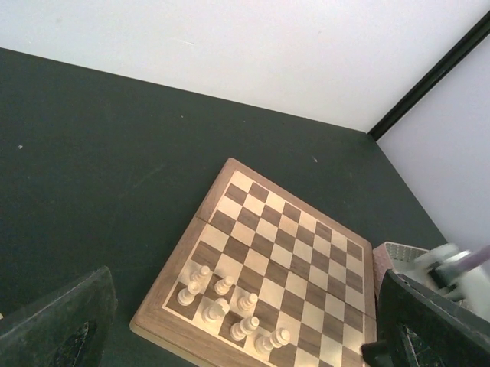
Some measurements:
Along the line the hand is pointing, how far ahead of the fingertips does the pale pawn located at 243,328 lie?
0.130 m

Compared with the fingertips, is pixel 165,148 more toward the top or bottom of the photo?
top

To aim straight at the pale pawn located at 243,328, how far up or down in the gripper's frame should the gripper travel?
down: 0.180 m

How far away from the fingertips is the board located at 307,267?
0.337 m

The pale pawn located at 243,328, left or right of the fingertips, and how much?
left: 0.005 m

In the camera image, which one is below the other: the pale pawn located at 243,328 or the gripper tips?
the pale pawn located at 243,328

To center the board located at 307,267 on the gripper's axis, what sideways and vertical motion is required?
right: 0.080 m, then down: 0.208 m

